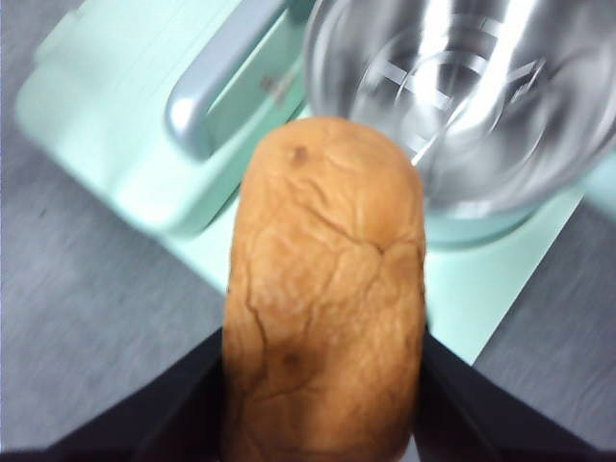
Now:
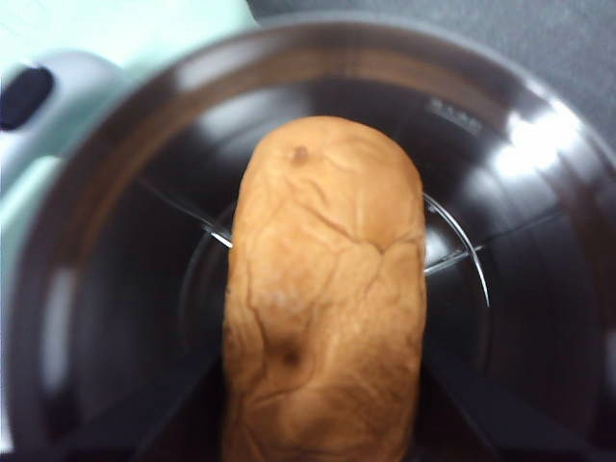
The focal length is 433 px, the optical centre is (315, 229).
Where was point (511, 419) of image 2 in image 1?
on the gripper
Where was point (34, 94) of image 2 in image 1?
out of view
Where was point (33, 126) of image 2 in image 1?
out of view
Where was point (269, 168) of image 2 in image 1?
moved
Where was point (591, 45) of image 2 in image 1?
out of view
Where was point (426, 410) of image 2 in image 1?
on the gripper
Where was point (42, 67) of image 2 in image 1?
out of view
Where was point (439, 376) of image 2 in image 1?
on the gripper
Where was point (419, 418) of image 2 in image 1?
on the gripper
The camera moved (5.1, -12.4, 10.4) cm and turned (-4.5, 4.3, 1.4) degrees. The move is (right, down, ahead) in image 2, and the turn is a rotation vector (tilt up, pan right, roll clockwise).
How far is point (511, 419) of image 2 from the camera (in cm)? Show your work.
Match in image 1: it moves with the camera, so can't triangulate
Estimated depth ≈ 7.4 cm
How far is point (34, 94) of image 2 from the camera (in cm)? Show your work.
Match in image 1: out of view, so can't triangulate
Estimated depth ≈ 12.9 cm
